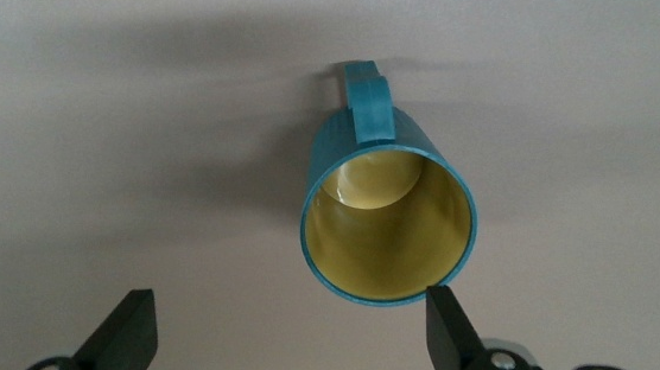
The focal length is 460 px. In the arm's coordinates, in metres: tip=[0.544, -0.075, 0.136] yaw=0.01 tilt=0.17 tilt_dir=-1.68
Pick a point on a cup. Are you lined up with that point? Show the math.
Cup: at (387, 230)
Going straight down, the gripper lands at: (301, 222)
Gap right in the image ≈ 0.049 m
Gap up in the image ≈ -0.036 m
Image right, in the arm's axes = (cos(yaw), sin(yaw)) = (cos(0.01), sin(0.01)) = (1.000, 0.010)
Image up, in the arm's axes = (-sin(yaw), cos(yaw)) = (-0.010, 1.000)
Move = gap right × image right + gap up × image up = 0.049 × (1.000, 0.010) + (-0.036) × (-0.010, 1.000) = (0.049, -0.036) m
Goal = tip + move = (0.544, -0.075) + (0.049, -0.036) = (0.593, -0.111) m
Distance to move = √(0.049² + (-0.036)²) = 0.061 m
Lined up (within 0.02 m)? 0.061 ≥ 0.02, so no
